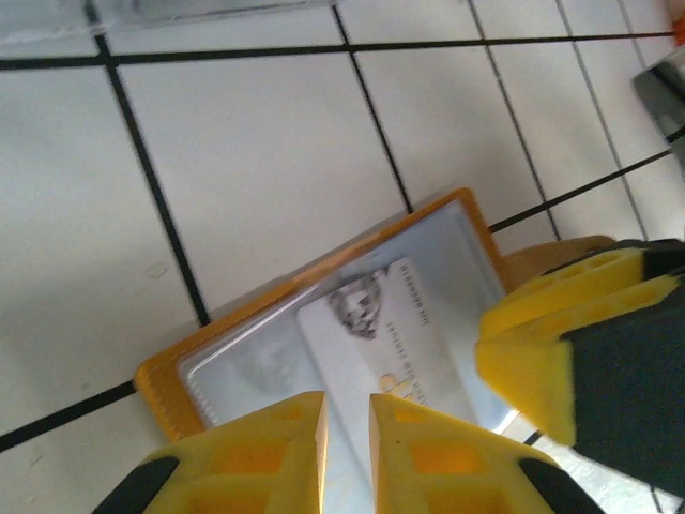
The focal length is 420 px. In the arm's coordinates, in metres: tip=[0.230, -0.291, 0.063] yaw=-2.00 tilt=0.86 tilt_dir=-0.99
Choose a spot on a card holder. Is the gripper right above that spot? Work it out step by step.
Card holder: pixel (214, 364)
Going straight down, the gripper lands at: (267, 398)
Error right in the image ~ -0.017 m
Error up in the image ~ 0.011 m
Image right, in the arm's axes = (cos(yaw), sin(yaw)) = (cos(-2.00), sin(-2.00)) = (-0.416, -0.909)
Image up, in the arm's axes = (-sin(yaw), cos(yaw)) = (0.909, -0.416)
Move = error right * image right + error up * image up = -0.017 * (-0.416, -0.909) + 0.011 * (0.909, -0.416) = (0.017, 0.011) m
Target = tip + move = (0.230, -0.291) + (0.017, 0.011) = (0.247, -0.280) m
Length of the move = sqrt(0.017**2 + 0.011**2) = 0.02025 m
Lined up (within 0.02 m)? 0.02025 >= 0.02, so no
